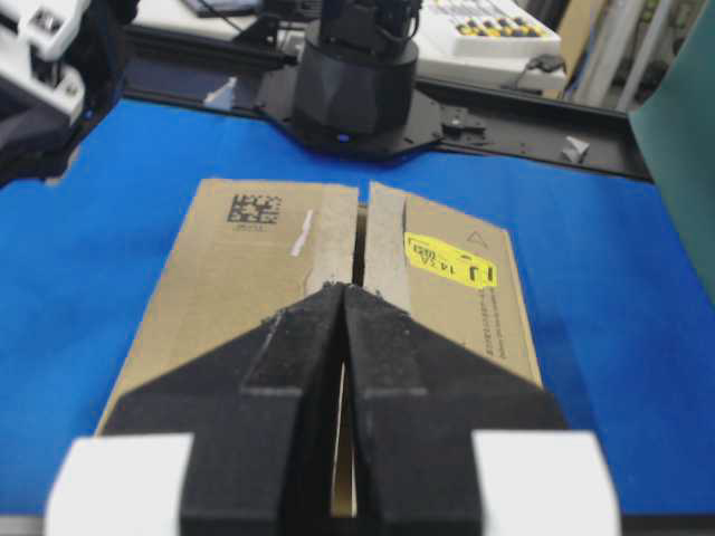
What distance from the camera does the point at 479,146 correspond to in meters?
0.837

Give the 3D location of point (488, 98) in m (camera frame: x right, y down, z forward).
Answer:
(0.174, -0.230, 0.931)

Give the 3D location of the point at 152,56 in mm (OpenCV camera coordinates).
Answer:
(-240, -266, 871)

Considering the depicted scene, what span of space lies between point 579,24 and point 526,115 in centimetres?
186.4

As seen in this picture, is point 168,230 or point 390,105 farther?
point 390,105

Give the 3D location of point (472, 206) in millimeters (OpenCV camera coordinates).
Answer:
(118, -71, 721)

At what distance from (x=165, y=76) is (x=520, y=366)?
609 millimetres

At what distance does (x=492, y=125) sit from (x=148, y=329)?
63.2cm

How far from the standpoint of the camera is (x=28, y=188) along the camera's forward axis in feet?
2.015

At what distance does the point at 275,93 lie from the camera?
2.652 ft

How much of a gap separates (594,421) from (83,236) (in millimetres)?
415

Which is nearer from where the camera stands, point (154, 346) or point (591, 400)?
point (154, 346)

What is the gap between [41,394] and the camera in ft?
1.481

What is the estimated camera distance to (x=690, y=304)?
0.657m

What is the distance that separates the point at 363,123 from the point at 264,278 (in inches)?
15.71

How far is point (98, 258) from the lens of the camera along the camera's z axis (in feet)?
1.840

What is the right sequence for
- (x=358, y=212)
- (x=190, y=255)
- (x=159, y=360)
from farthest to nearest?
1. (x=358, y=212)
2. (x=190, y=255)
3. (x=159, y=360)

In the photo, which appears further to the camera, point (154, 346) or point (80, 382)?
point (80, 382)

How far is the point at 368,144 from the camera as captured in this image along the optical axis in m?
0.754

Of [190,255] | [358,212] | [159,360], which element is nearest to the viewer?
[159,360]

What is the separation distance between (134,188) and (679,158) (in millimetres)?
581

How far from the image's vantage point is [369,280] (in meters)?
0.400

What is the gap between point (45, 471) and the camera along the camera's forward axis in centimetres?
41.1
